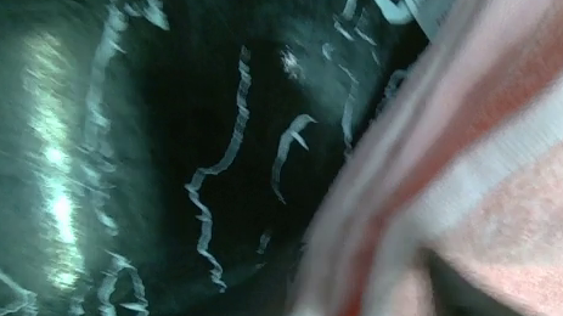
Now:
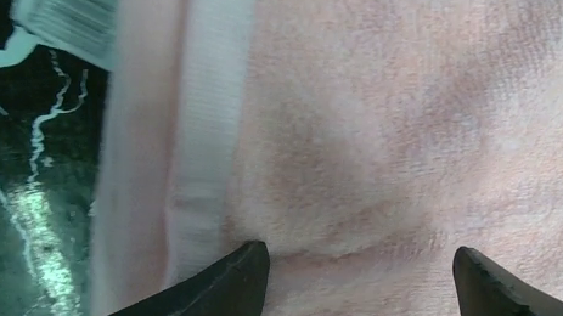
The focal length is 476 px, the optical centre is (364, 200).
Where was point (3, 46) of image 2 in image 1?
[396, 3]
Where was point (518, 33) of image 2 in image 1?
out of view
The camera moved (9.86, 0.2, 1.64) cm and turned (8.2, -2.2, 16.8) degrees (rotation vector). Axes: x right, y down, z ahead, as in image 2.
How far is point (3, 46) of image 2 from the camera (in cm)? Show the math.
Same point in image 1: (396, 3)
Lens distortion: too large to triangulate
Depth by eye ≈ 12.6 cm
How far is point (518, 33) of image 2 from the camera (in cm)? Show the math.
Same point in image 1: out of view, so can't triangulate
Depth by eye ≈ 17.1 cm
